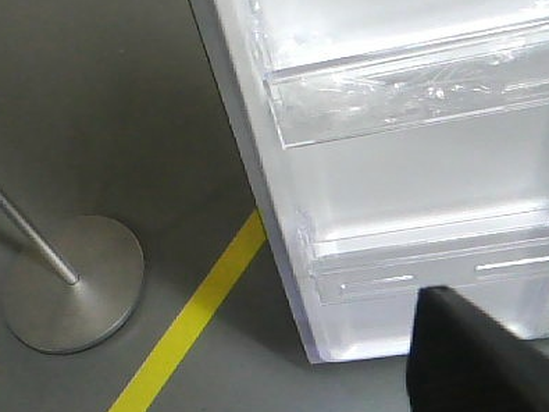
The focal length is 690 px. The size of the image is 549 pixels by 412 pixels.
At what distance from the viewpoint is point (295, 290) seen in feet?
2.733

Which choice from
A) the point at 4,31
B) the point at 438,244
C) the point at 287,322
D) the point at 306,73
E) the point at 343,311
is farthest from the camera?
the point at 4,31

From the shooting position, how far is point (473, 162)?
68.7 centimetres

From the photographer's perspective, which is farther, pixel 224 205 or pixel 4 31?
pixel 4 31

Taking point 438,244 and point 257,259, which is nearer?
point 438,244

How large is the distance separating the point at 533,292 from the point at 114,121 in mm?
955

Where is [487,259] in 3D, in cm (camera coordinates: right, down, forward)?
(22.2, 5.5, 75.4)

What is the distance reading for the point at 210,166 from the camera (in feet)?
4.564

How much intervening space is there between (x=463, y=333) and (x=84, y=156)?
1443 mm

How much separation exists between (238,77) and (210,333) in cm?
75.0

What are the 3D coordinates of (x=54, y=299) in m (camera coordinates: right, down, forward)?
(-0.406, 0.175, 1.255)

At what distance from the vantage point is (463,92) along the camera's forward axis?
512 millimetres

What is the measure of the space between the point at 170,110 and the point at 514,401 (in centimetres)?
144.4

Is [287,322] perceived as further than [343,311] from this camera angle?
Yes

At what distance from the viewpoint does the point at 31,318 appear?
1245 millimetres

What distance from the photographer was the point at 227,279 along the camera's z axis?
1.229 m

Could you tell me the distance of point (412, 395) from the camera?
0.454 feet

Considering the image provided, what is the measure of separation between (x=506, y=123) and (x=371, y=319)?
37.7cm

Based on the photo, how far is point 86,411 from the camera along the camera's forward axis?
1.149 meters

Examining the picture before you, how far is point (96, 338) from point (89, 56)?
77.5 centimetres

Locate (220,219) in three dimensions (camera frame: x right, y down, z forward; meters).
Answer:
(-0.103, 0.026, 1.311)

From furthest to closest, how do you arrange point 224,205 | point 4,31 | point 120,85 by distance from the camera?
point 4,31, point 120,85, point 224,205

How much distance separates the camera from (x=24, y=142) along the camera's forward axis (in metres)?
1.538
